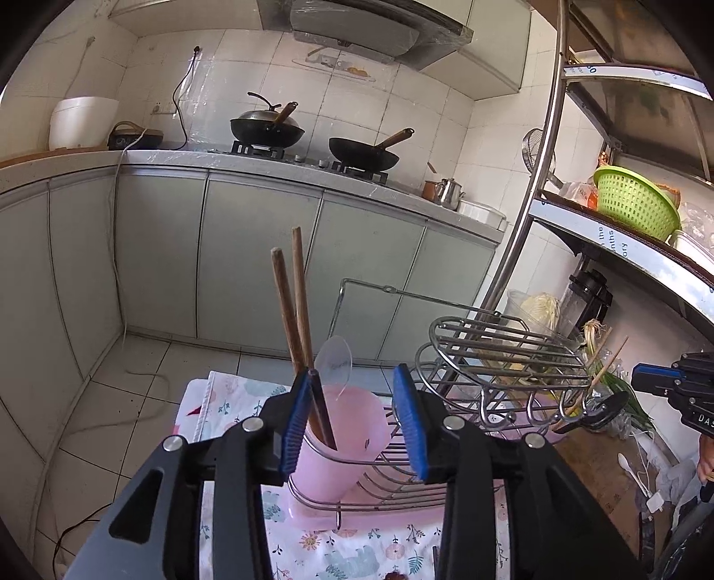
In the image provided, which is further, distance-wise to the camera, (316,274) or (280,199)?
(316,274)

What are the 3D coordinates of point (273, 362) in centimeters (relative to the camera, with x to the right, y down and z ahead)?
(-34.5, 25.0, 111.6)

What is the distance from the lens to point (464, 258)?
1.07m

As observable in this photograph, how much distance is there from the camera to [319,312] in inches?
41.42

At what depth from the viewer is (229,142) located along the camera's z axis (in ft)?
3.62

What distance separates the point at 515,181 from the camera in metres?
0.96

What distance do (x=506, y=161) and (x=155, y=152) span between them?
55.95 inches

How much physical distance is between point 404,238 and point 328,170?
1.190 feet

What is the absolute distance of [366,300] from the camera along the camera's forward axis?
1.07 meters

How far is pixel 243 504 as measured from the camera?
46mm

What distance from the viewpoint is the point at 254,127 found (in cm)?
82.3

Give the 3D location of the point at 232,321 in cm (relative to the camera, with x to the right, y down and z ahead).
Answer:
(-47.2, 7.2, 98.8)

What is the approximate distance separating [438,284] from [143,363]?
4.079 ft

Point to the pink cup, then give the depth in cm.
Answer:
(346, 442), 15.7 cm

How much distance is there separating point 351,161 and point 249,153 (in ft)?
1.40

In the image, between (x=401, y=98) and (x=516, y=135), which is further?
(x=401, y=98)

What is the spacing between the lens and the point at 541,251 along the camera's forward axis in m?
0.84

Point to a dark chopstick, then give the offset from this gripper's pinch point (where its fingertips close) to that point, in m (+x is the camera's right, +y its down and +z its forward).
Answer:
(322, 413), offset (-0.017, 0.024, 0.008)

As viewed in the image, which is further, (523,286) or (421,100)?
(421,100)
